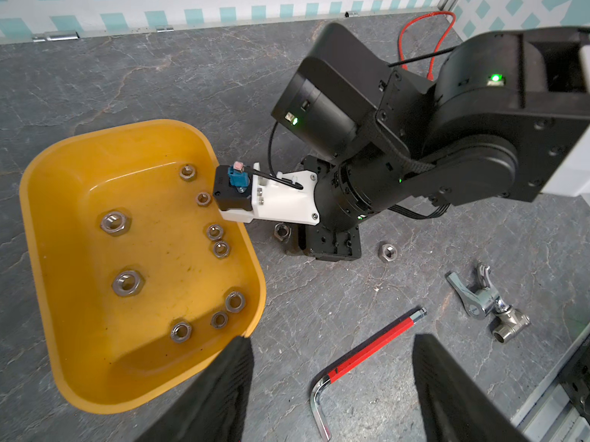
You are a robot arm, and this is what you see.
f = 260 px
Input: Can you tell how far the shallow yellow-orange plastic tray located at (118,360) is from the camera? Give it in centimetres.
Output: Approximately 25.0 cm.
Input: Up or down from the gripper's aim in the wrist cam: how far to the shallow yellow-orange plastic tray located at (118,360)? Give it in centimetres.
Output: That's 15.0 cm down, gripper frame.
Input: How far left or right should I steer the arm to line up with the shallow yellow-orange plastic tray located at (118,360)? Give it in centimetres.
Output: Just about 20.6 cm left.
